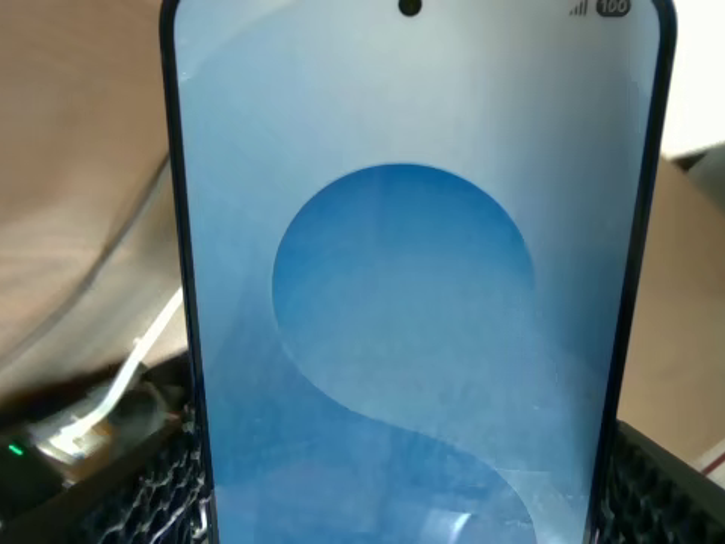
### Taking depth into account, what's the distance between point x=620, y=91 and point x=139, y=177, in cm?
~33.3cm

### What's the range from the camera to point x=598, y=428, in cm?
It's roughly 8.3cm from the lens.

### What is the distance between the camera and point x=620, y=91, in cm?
6.8cm.

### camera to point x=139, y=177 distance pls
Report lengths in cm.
The depth is 34.2cm.

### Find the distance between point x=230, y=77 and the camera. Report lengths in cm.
Point x=230, y=77 sits about 7.4cm away.

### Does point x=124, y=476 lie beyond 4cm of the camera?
yes

